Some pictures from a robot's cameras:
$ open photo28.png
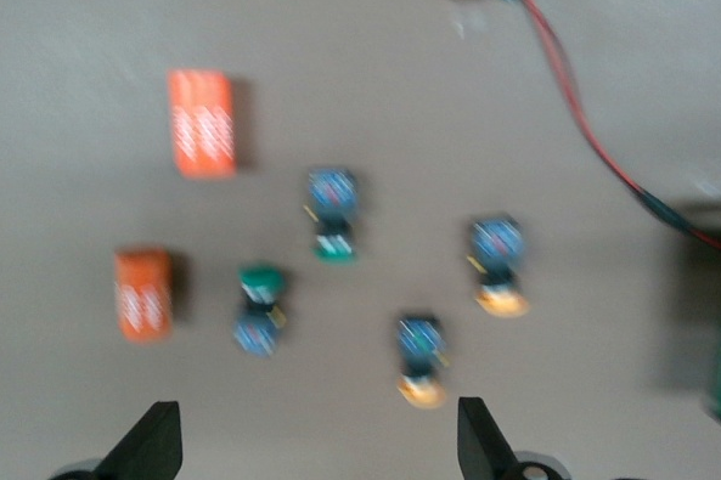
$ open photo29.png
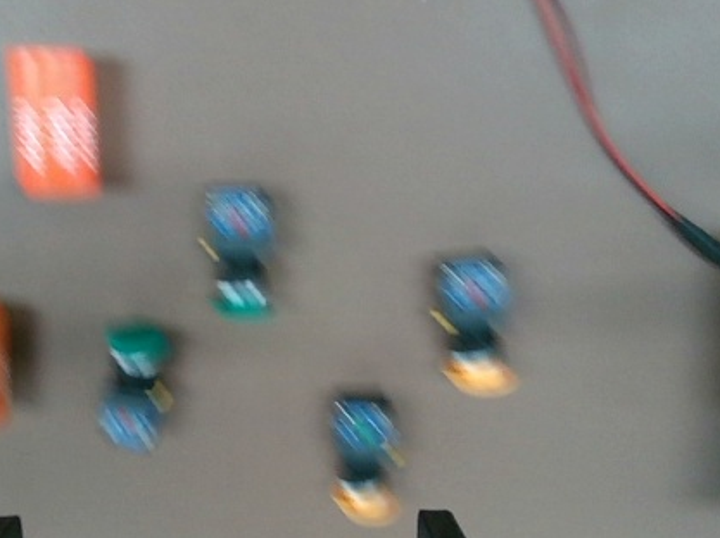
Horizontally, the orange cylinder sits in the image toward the left.
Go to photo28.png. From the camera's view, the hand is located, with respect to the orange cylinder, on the right.
